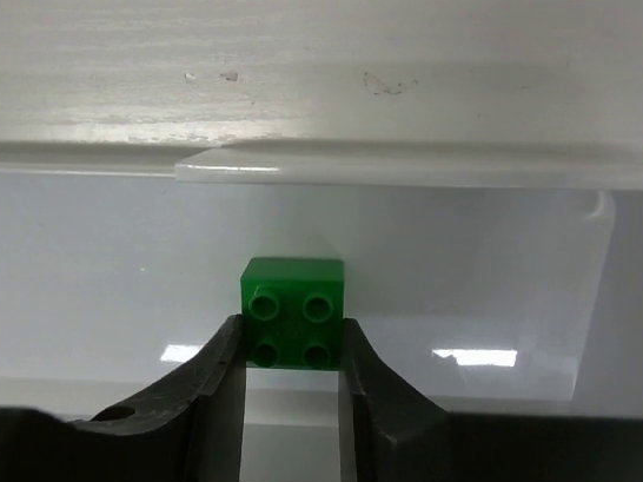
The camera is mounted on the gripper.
The estimated width of the green lego is 30 mm.
Relative to the camera, the green lego sits at a depth of 139 mm.
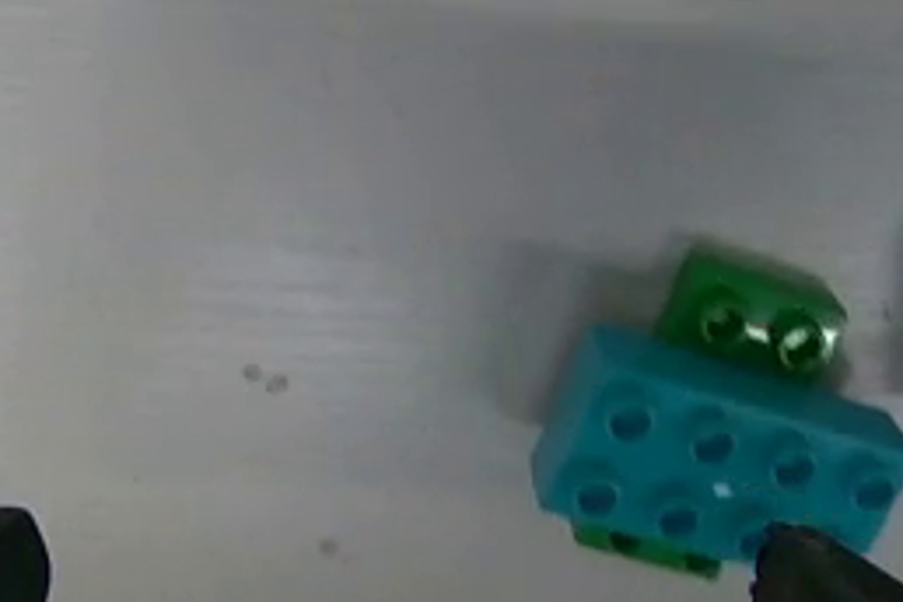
The estimated width of the small green brick at (771, 323) is 19 mm.
Relative to the camera, the small green brick at (771, 323) sits at a depth of 258 mm.
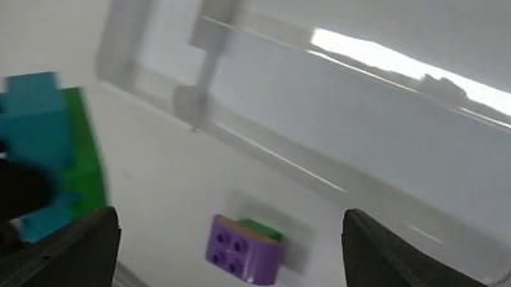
The estimated width of the purple lego is 34 mm.
Relative to the camera, the purple lego sits at a depth of 357 mm.
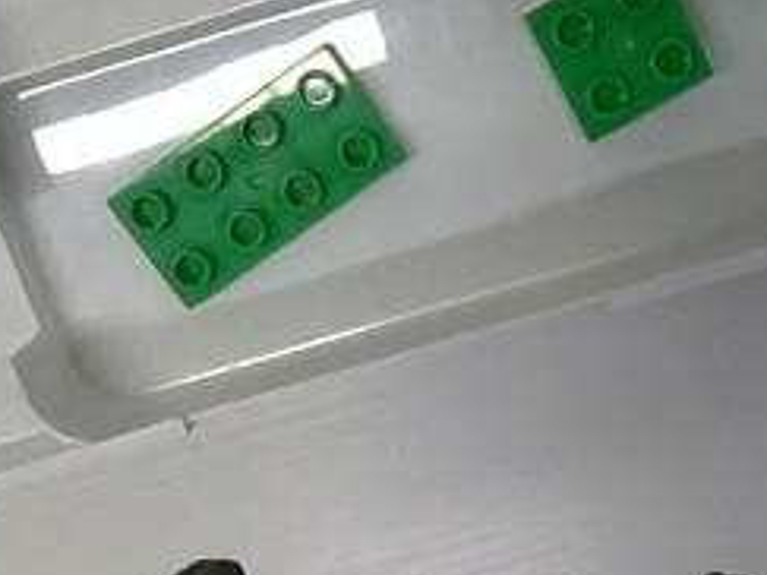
Relative to the camera, the small green brick at (310, 143) sits at a depth of 286 mm.
